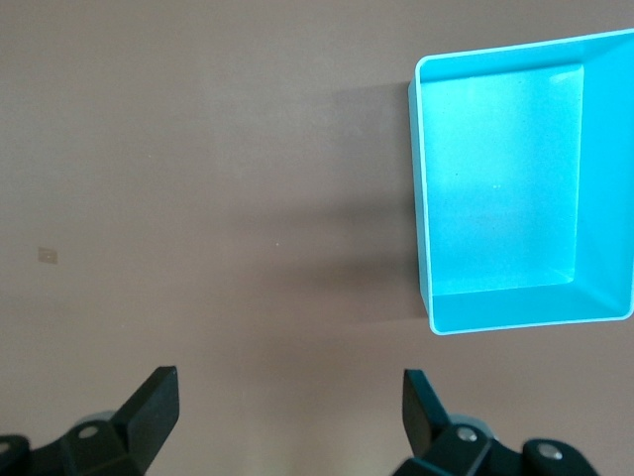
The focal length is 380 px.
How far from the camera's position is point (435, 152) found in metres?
0.521

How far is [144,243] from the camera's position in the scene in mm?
552

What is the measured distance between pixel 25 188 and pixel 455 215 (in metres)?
0.612

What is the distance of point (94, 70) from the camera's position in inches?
19.90

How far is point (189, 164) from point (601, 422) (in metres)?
0.730

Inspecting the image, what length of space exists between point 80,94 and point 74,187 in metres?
0.128

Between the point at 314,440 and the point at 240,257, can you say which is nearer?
the point at 240,257

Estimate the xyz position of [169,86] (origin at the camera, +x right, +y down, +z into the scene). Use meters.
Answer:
(-0.199, -0.203, 0.507)

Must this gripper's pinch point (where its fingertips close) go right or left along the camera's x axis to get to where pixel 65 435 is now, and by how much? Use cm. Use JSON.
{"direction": "left", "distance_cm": 5.8}

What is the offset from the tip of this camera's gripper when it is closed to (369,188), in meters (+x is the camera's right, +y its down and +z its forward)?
(0.079, -0.130, 0.364)

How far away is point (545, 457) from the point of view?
9.3 cm

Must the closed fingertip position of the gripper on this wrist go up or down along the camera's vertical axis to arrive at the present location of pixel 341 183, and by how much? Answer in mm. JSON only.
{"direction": "up", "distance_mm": 136}

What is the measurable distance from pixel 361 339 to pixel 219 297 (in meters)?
0.219

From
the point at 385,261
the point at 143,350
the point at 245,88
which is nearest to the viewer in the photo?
the point at 245,88

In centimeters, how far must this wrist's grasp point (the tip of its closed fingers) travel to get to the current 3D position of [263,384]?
46.6

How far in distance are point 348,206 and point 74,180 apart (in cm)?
38.7

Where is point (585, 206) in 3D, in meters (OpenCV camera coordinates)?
(0.365, -0.045, 0.519)

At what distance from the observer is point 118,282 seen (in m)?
0.566

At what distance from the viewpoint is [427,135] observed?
1.696 ft

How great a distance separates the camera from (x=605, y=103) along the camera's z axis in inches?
18.40

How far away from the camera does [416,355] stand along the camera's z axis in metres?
0.576

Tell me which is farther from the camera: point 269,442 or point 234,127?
point 269,442

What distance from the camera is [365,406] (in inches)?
23.47

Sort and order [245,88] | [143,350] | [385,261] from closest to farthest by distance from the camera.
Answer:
[245,88] < [385,261] < [143,350]

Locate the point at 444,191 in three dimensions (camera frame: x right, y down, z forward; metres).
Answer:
(0.173, -0.066, 0.532)

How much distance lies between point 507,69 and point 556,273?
0.960 ft

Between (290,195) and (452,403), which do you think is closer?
(290,195)
